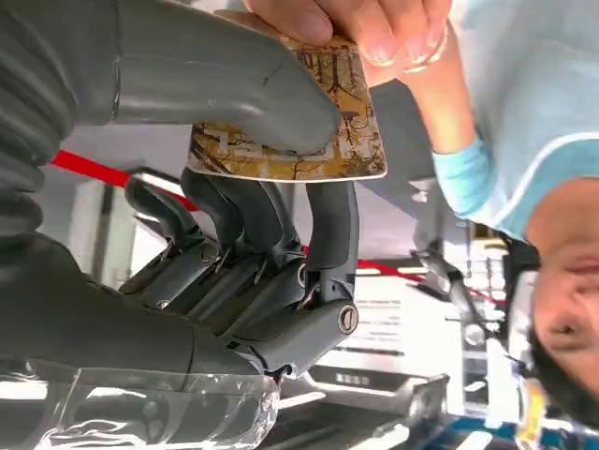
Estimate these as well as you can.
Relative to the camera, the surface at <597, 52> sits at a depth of 21 in.
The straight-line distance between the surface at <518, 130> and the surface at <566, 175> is 4 in.
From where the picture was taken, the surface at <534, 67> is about 23 in away.
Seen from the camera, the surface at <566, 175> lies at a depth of 23 in.
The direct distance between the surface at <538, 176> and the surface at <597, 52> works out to 7 in.
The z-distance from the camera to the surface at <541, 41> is 23 in.
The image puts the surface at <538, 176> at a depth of 24 in.
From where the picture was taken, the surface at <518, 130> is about 24 in away.
